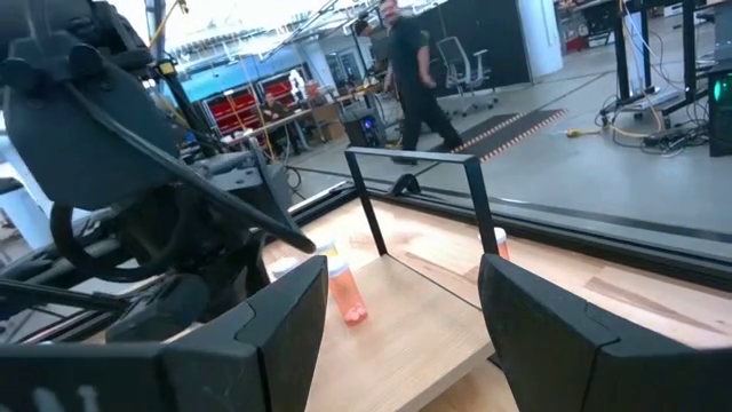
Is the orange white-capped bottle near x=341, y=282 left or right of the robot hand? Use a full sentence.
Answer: The orange white-capped bottle near x=341, y=282 lies to the gripper's left.
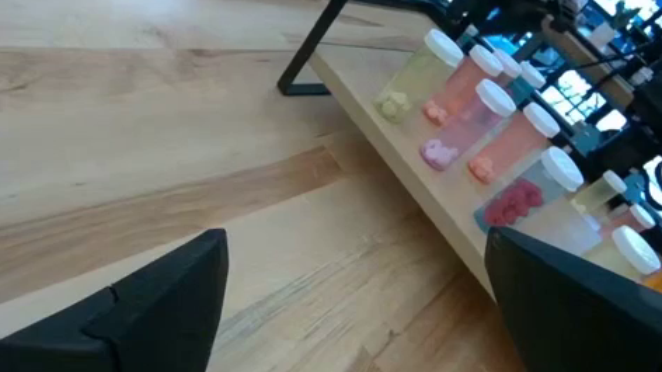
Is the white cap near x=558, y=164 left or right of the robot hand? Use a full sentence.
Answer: The white cap near x=558, y=164 lies to the gripper's right.
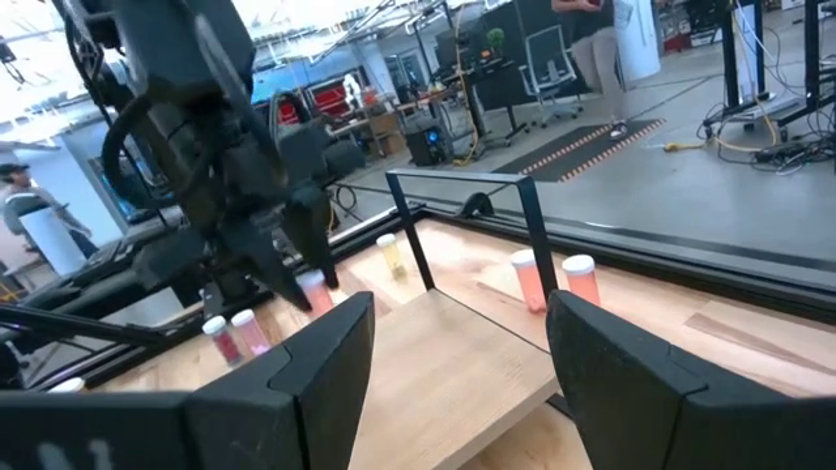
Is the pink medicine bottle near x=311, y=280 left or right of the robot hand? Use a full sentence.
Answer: The pink medicine bottle near x=311, y=280 lies to the gripper's left.
